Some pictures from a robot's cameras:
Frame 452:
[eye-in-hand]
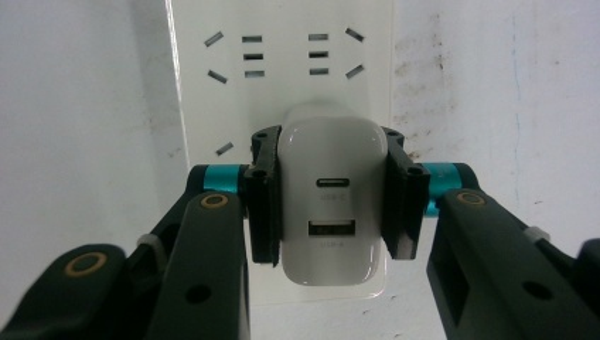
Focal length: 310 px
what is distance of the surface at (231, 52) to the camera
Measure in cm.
11.7 cm
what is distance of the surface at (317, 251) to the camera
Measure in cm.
10.1 cm
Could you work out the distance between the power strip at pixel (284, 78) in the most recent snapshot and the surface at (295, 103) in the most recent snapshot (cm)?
1.1 cm
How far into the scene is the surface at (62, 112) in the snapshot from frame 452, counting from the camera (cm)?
14.6 cm
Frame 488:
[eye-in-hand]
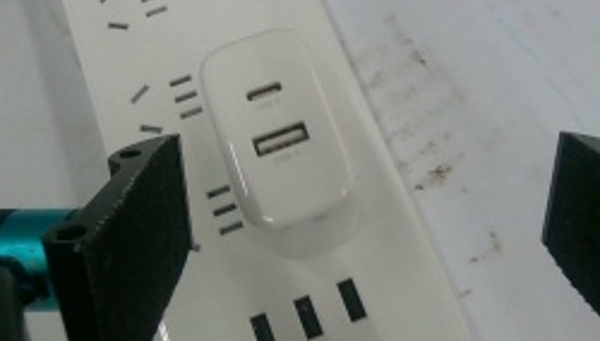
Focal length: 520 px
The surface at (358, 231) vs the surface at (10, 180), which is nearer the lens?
the surface at (358, 231)
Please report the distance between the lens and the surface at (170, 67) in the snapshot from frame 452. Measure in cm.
14.4 cm
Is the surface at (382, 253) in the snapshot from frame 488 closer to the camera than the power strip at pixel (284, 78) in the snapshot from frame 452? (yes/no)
no
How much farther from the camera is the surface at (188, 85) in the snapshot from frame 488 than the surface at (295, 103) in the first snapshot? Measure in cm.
5.7 cm
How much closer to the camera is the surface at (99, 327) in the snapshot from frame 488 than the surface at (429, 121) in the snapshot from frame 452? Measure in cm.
8.4 cm
